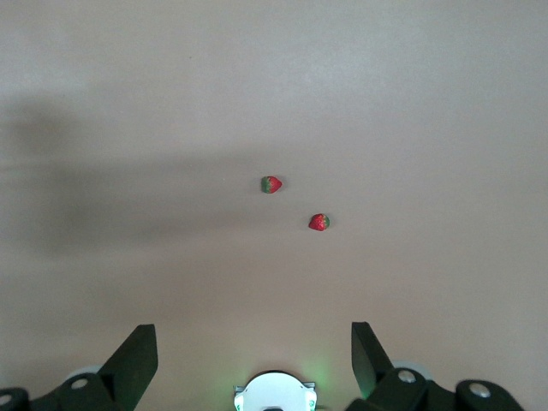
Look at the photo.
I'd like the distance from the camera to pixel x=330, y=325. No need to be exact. Close to 71 cm.
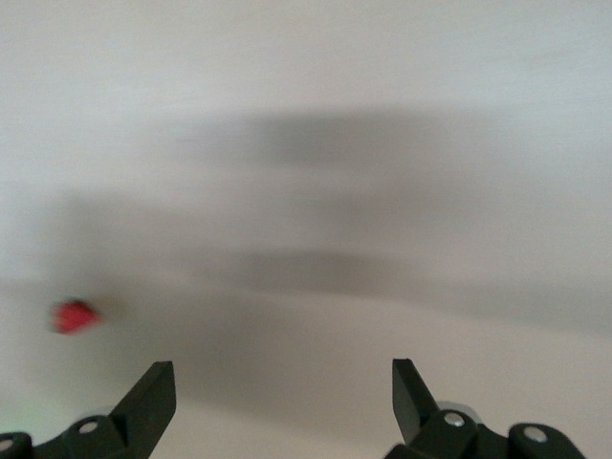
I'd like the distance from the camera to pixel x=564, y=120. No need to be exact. Close to 20 cm.
